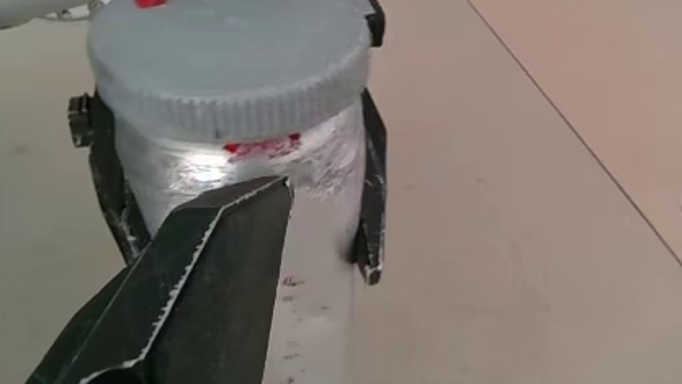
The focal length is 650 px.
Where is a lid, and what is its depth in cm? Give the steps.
Position in the image: (208, 54)
Endpoints: (90, 55), (367, 55)
Size in the image = 367 - 90 = 277 px
True size ~ 4.9 cm
Depth = focal length * true size / size in the image = 650 * 4.9 / 277 = 11.5 cm
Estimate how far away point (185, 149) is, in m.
0.113
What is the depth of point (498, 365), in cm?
29.9
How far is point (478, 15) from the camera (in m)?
0.585
